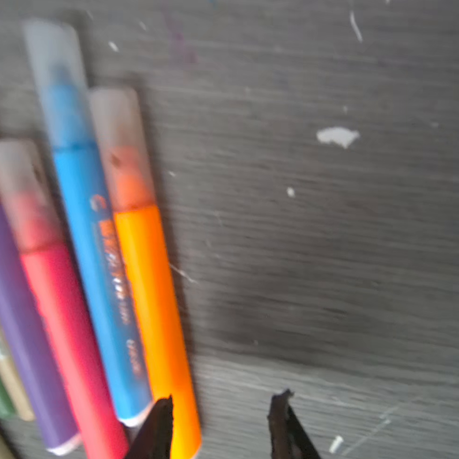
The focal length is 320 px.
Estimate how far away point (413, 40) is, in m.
0.096
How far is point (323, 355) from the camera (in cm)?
12.2
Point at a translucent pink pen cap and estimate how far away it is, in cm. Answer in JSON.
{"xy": [13, 158], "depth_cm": 10.6}
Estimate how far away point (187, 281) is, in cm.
12.1
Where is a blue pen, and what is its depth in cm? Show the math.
Position in the image: (54, 48)
Edges: (69, 225), (112, 216)
Span in the image = sqrt((112 - 69)^2 + (225 - 216)^2) = 44 px
Actual span ≈ 1.4 cm
Distance = focal length * actual span / span in the image = 320 * 1.4 / 44 = 10.2 cm
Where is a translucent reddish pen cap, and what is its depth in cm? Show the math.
Position in the image: (113, 101)
Edges: (100, 151), (145, 143)
Span in the image = sqrt((145 - 100)^2 + (151 - 143)^2) = 46 px
Actual span ≈ 1.5 cm
Distance = focal length * actual span / span in the image = 320 * 1.5 / 46 = 10.4 cm
